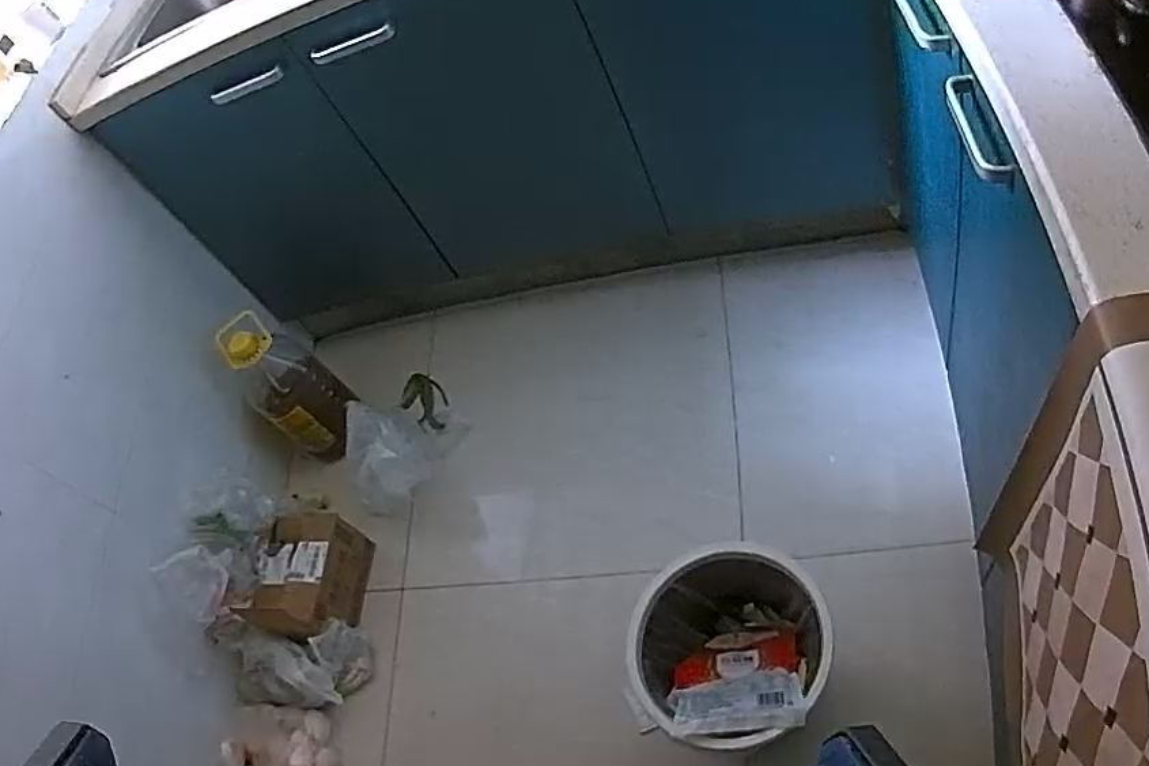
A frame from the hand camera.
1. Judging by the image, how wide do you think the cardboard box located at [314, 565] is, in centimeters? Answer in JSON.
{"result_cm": 18.4}
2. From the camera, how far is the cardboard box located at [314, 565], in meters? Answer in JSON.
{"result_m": 1.346}
